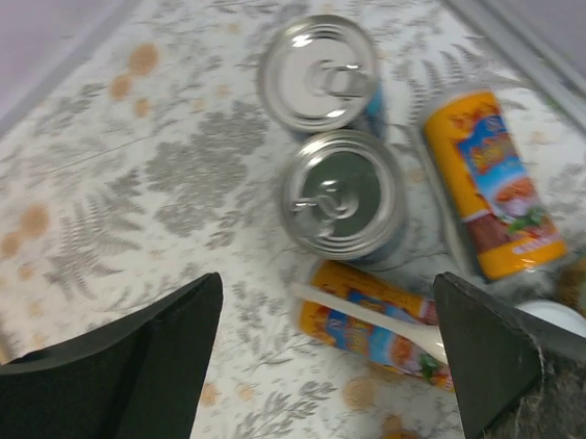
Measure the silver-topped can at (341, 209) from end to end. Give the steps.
Real size: about 8.5 cm
Edges: (337, 259), (349, 130)
Size in pixels = sqrt((349 - 337)^2 + (259 - 130)^2) = 130 px
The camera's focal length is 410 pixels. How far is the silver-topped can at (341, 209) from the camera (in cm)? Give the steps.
Depth = focal length * real size / size in pixels = 410 * 8.5 / 130 = 26.8 cm
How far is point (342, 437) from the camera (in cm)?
35.2
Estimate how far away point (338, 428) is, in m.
0.354
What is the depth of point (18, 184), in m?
0.459
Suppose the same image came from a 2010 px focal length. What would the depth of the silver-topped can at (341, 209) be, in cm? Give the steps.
Depth = focal length * real size / size in pixels = 2010 * 8.5 / 130 = 131.4 cm
